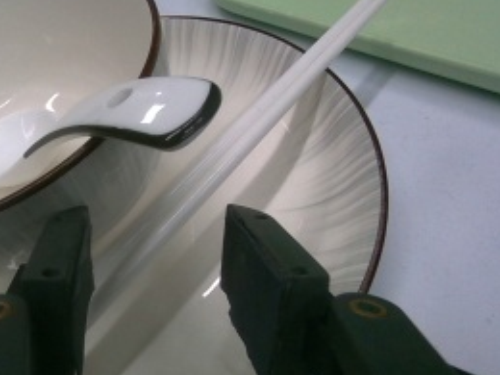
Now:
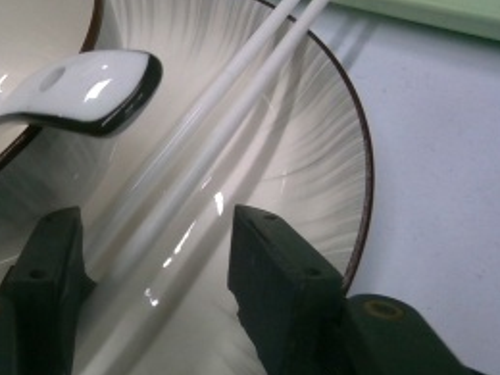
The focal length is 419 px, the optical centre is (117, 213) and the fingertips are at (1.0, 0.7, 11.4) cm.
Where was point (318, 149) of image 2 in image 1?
[336, 185]
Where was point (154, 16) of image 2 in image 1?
[192, 51]
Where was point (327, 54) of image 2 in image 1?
[352, 99]
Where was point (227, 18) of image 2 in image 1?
[260, 58]
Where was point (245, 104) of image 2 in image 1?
[270, 137]
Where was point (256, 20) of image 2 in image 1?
[287, 62]
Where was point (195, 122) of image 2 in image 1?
[222, 149]
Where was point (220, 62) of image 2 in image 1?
[250, 97]
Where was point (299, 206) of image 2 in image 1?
[315, 237]
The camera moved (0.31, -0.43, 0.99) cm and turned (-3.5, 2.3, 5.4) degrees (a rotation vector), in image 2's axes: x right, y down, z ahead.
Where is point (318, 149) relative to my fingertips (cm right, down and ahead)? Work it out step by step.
In image 1: (336, 185)
Lens distortion: small, but the point shifts too little to triangulate reliably
Estimated depth ≈ 12.4 cm
Right of the camera = (x - centre x) × depth / focal length = (318 - 117) × 12.4 / 419 = 5.9 cm
Down from the camera = (y - centre y) × depth / focal length = (149 - 213) × 12.4 / 419 = -1.9 cm
From the fingertips = (right, down, depth) - fingertips = (5.9, -1.9, 12.4) - (1.0, 0.7, 11.4) = (4.9, -2.6, 1.0) cm
Is that point where the fingertips would close? no
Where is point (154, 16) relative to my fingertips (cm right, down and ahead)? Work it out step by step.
In image 1: (192, 51)
Lens distortion: small
Without the rotation = (192, 51) rotated by (3.5, -2.3, -5.4) degrees = (159, 16)
Parallax in x = 159 - 154 = 5 px, too small to triangulate
Estimated depth ≈ 17.2 cm
Right of the camera = (x - centre x) × depth / focal length = (154 - 117) × 17.2 / 419 = 1.5 cm
Down from the camera = (y - centre y) × depth / focal length = (16 - 213) × 17.2 / 419 = -8.1 cm
From the fingertips = (right, down, depth) - fingertips = (1.5, -8.1, 17.2) - (1.0, 0.7, 11.4) = (0.5, -8.8, 5.8) cm
Is that point where the fingertips would close? no
